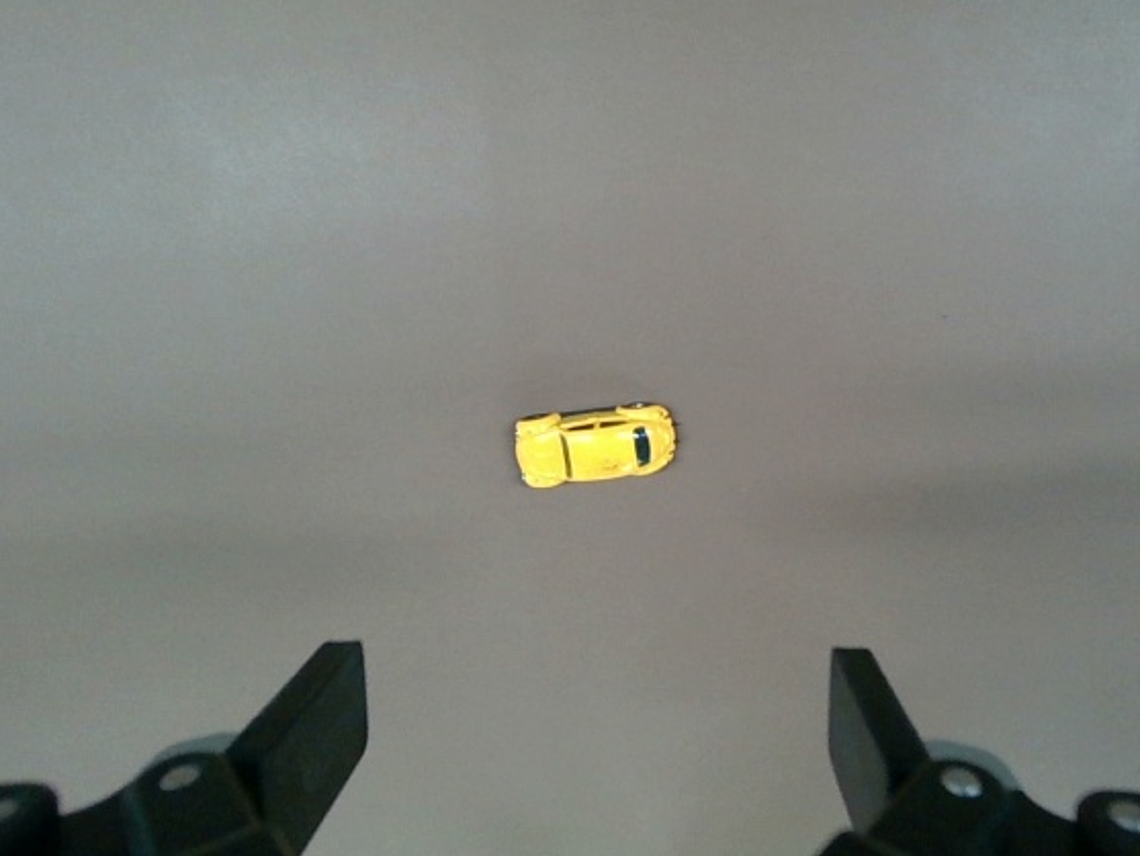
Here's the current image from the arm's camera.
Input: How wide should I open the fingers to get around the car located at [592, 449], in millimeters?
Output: 45 mm
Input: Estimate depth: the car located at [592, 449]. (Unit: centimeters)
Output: Estimated at 51.2 cm.
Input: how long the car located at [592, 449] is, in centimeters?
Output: Looks like 10.6 cm.
